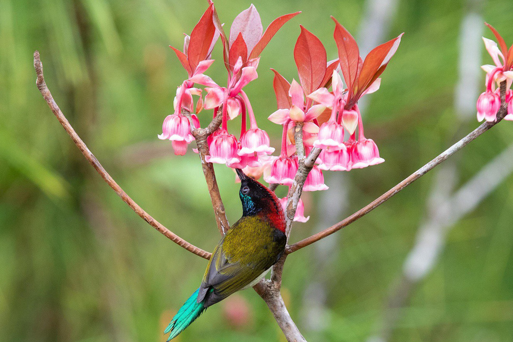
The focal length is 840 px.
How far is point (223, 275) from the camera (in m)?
0.41
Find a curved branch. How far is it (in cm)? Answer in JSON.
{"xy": [403, 182], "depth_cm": 32.8}
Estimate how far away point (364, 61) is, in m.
0.33
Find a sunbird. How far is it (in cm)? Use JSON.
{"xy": [238, 252], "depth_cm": 41.7}
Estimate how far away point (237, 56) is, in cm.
34.5
